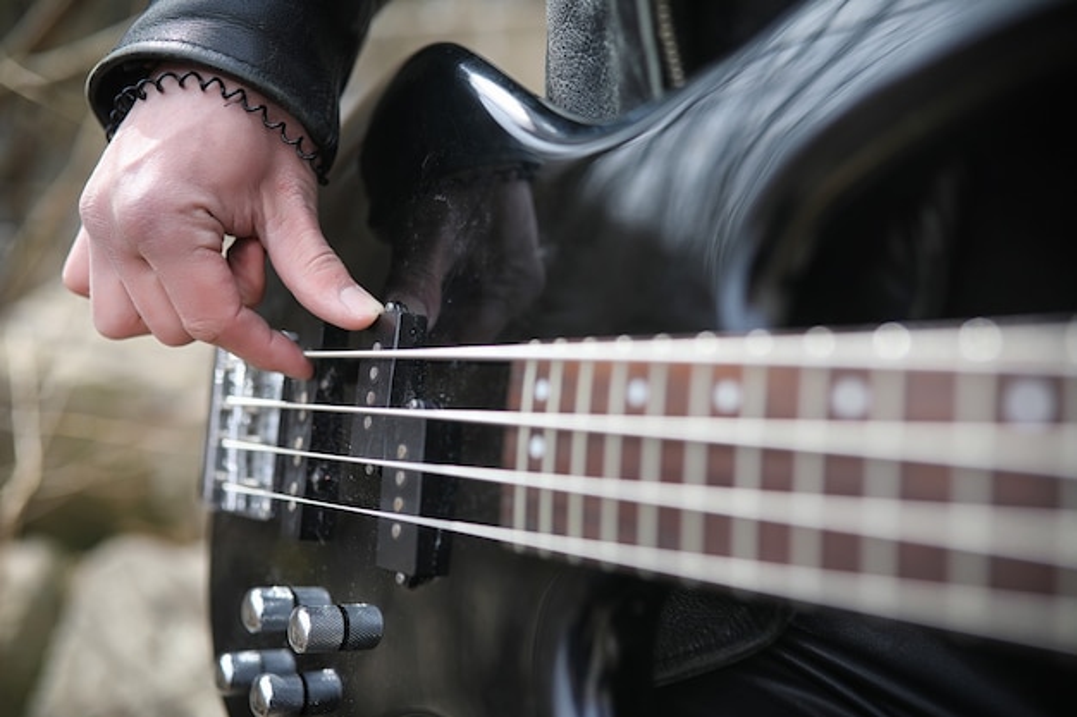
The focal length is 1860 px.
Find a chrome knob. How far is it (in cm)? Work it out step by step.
Location: (334, 628)
Edges: (288, 630), (382, 625)
Apparent size = √((382 − 288)² + (630 − 625)²) = 94 px
Actual size ≈ 2.8 cm
Depth = focal length × actual size ÷ apparent size = 1860 × 2.8 ÷ 94 = 55.4 cm
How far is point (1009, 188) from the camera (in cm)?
44.9
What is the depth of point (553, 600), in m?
0.49
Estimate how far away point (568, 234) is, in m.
0.50
